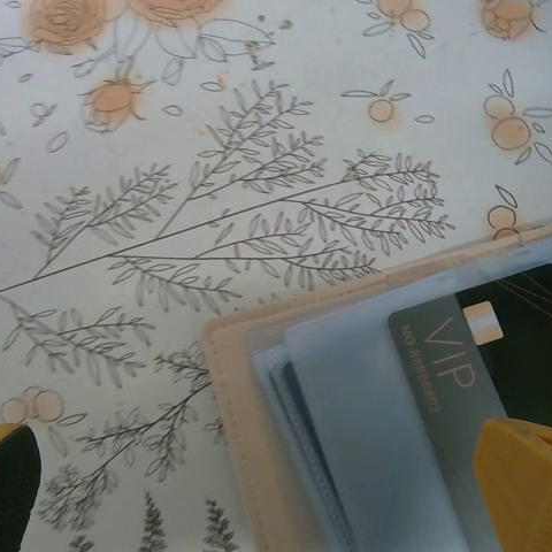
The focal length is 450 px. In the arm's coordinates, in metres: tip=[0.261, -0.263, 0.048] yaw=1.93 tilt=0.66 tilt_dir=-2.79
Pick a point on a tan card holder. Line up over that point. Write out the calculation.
Tan card holder: pixel (280, 516)
Spot straight below the gripper: (255, 424)
Offset right in the picture ≈ 0.006 m
Offset up in the picture ≈ -0.026 m
Picture right, in the arm's axes = (cos(yaw), sin(yaw)) = (cos(1.93), sin(1.93)) = (-0.352, 0.936)
Picture up, in the arm's axes = (-sin(yaw), cos(yaw)) = (-0.936, -0.352)
Move = offset right × picture right + offset up × picture up = 0.006 × (-0.352, 0.936) + (-0.026) × (-0.936, -0.352) = (0.022, 0.015) m
New position = tip + move = (0.261, -0.263) + (0.022, 0.015) = (0.283, -0.248) m
Distance to move = √(0.022² + 0.015²) = 0.027 m
Lined up before moving (within 0.02 m)? 0.027 ≥ 0.02, so no
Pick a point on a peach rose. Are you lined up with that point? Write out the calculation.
Peach rose: pixel (62, 23)
Spot straight below the gripper: (255, 424)
Offset right in the picture ≈ -0.066 m
Offset up in the picture ≈ 0.137 m
Picture right, in the arm's axes = (cos(yaw), sin(yaw)) = (cos(1.93), sin(1.93)) = (-0.352, 0.936)
Picture up, in the arm's axes = (-sin(yaw), cos(yaw)) = (-0.936, -0.352)
Move = offset right × picture right + offset up × picture up = -0.066 × (-0.352, 0.936) + 0.137 × (-0.936, -0.352) = (-0.105, -0.110) m
New position = tip + move = (0.261, -0.263) + (-0.105, -0.110) = (0.156, -0.373) m
Distance to move = √((-0.105)² + (-0.110)²) = 0.152 m
Lined up (within 0.02 m)? 0.152 ≥ 0.02, so no
